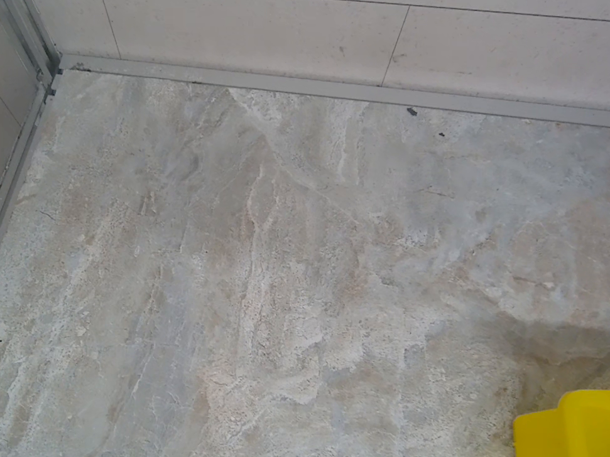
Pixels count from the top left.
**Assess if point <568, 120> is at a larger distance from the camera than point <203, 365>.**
yes

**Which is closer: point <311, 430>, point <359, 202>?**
point <311, 430>

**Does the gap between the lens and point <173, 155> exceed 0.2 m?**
yes

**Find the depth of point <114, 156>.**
0.410 m

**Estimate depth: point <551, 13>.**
0.433 m

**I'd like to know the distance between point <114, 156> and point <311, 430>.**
0.306 m

